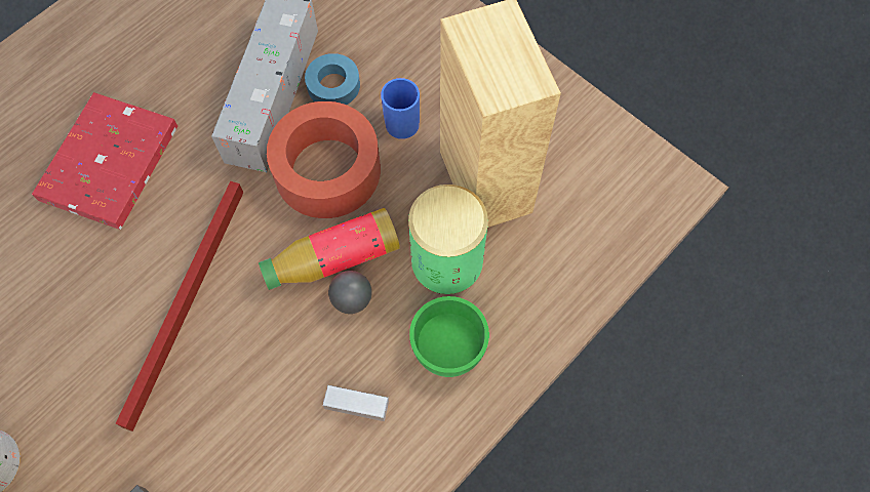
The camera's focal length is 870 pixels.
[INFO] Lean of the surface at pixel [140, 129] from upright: 90 degrees
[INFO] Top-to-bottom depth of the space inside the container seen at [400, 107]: 0.06 meters
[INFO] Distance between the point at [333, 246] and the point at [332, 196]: 0.05 meters
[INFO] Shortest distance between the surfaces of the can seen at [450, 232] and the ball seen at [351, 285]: 0.05 meters
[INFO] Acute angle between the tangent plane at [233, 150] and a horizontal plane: 90 degrees
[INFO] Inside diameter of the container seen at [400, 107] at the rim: 0.04 meters
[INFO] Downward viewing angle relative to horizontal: 67 degrees
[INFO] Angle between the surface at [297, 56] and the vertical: 0 degrees
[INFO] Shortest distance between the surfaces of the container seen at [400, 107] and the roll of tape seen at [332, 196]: 0.02 meters
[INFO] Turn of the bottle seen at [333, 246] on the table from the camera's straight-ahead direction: 68 degrees
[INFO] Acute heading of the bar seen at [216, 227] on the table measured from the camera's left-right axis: 72 degrees
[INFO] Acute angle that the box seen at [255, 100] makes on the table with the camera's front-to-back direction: 14 degrees
